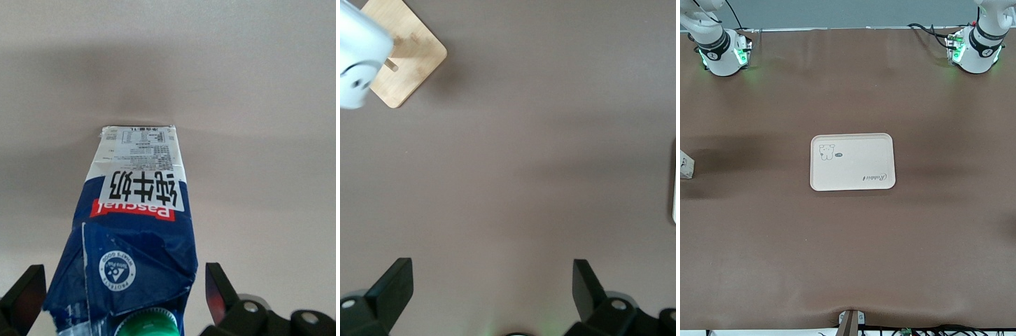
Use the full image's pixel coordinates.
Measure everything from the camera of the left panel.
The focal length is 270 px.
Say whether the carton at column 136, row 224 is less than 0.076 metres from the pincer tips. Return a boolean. True
